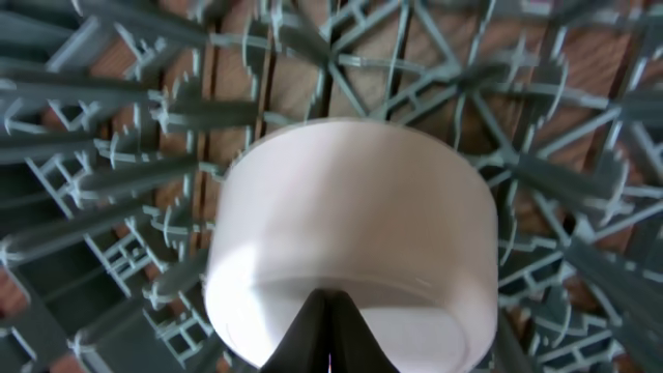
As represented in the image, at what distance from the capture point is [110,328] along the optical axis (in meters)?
0.163

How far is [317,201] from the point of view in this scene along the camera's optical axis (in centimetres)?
9.7

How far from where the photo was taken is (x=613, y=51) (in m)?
0.158

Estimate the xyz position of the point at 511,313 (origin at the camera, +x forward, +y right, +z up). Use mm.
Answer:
(198, 108, -76)

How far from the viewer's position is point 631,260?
0.167 m

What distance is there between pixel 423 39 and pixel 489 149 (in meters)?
0.067

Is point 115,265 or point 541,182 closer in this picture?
point 541,182

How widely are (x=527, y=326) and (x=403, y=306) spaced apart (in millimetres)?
150

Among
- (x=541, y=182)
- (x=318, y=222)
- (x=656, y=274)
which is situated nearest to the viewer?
(x=318, y=222)

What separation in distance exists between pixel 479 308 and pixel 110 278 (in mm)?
244

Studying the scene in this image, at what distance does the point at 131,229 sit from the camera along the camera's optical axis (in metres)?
0.226

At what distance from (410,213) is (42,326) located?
22.1 cm

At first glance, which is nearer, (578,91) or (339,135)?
(339,135)

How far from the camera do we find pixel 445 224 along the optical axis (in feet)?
0.326

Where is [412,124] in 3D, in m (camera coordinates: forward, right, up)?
(0.184, 0.046, 0.033)

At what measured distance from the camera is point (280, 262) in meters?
0.093

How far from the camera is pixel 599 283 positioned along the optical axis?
0.469 ft

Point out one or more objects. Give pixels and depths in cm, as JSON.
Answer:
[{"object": "dish rack", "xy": [104, 187], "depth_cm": 14.0}]
